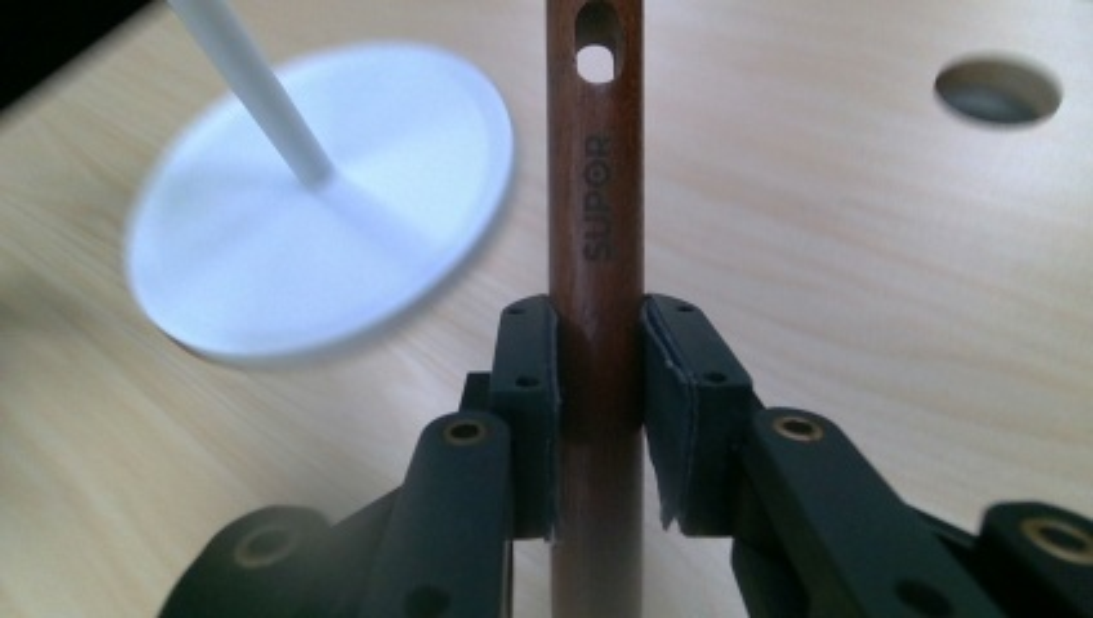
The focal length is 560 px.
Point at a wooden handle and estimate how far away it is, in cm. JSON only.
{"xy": [594, 114], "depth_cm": 9.1}
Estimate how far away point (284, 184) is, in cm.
29.2
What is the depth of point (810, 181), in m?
0.25
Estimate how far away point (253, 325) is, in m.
0.25
